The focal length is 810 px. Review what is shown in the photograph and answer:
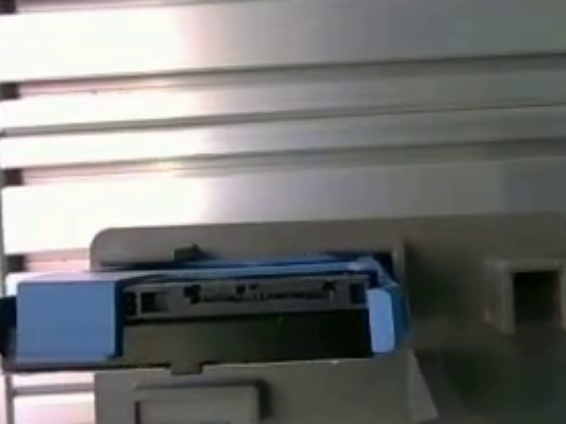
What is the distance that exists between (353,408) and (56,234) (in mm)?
157

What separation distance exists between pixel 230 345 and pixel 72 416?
0.191 m

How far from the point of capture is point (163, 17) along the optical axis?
381mm

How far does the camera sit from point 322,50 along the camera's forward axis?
373mm

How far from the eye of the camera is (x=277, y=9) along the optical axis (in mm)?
375

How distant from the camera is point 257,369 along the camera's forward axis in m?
0.368

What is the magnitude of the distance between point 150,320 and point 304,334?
4.1 centimetres

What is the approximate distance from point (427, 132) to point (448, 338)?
95mm

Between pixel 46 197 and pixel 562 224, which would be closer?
pixel 562 224

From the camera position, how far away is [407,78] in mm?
369

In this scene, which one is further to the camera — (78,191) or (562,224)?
(78,191)

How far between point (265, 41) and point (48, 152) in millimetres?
112

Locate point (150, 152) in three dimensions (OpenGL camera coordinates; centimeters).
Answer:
(-6.0, 2.8, -38.2)

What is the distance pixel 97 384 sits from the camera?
0.378 meters

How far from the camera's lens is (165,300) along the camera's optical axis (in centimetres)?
22.4

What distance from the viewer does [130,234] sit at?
37.8 centimetres

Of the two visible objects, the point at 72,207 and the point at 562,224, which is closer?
the point at 562,224

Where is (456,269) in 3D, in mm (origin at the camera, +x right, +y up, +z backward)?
(78, -26, -361)

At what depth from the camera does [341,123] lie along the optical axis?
14.65 inches

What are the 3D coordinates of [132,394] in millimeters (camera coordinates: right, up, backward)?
(-64, -79, -366)

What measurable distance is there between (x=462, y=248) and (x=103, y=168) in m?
0.168
